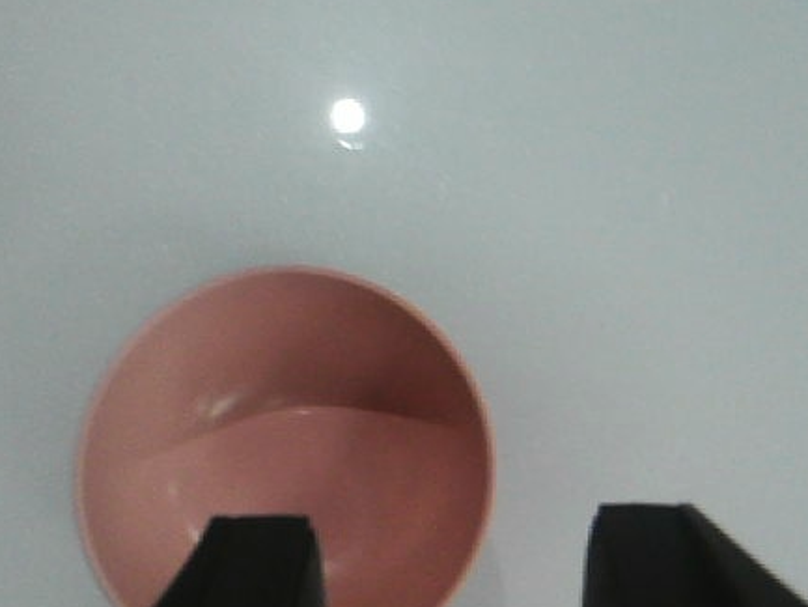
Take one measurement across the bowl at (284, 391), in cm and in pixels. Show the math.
Actual size ≈ 13.1 cm
Opposite edges: (93, 402), (485, 523)
Apparent size = √((485 − 93)² + (523 − 402)²) = 410 px
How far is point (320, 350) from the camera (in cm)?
32.0
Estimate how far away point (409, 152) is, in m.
0.387
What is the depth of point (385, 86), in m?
0.396
